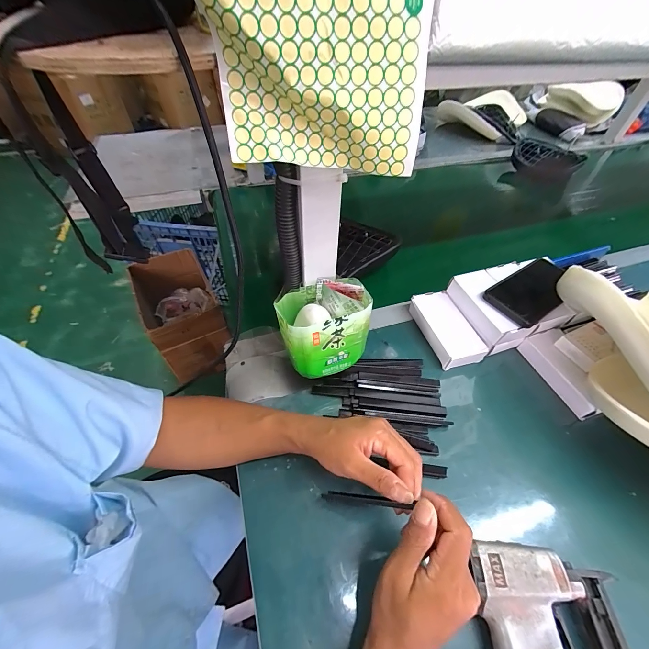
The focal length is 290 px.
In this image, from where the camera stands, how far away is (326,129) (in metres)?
0.220

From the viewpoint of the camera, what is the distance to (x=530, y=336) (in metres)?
0.440

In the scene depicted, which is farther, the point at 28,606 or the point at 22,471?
the point at 22,471

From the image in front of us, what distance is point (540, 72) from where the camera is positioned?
0.285 m

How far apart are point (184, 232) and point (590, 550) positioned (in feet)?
4.810

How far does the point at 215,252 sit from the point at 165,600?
1.263 metres

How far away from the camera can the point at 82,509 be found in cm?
24.3

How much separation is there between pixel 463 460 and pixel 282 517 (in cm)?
21.9

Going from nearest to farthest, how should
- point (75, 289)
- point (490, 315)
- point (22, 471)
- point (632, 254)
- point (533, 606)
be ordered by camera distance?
1. point (22, 471)
2. point (533, 606)
3. point (490, 315)
4. point (632, 254)
5. point (75, 289)

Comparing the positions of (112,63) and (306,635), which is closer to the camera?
(112,63)

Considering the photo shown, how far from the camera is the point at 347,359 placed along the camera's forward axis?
14.38 inches

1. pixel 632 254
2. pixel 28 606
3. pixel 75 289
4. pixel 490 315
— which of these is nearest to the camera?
pixel 28 606

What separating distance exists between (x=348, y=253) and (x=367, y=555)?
436 mm

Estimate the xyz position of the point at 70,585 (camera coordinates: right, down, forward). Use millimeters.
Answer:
(-169, 173, 194)

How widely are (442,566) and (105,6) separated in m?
0.520

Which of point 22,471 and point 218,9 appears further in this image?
point 22,471

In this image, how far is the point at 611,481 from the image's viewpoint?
1.124 ft

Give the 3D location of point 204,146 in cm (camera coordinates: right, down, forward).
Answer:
(-41.7, -61.8, 101.1)

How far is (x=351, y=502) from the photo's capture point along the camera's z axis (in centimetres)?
31.8

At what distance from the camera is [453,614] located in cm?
19.3

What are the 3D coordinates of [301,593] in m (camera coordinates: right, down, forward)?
(-0.022, 0.254, 0.275)

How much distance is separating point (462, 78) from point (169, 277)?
4.213 feet

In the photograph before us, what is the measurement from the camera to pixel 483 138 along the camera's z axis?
1.216 meters
